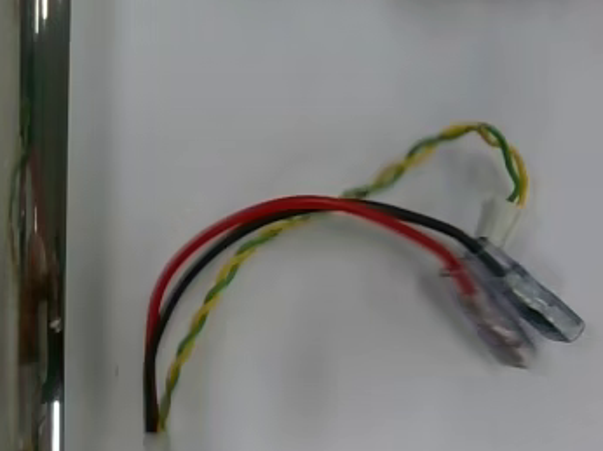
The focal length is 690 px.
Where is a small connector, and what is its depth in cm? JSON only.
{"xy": [528, 296], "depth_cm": 11.6}
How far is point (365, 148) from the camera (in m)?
0.115
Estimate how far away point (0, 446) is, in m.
0.122
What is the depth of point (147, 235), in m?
0.123
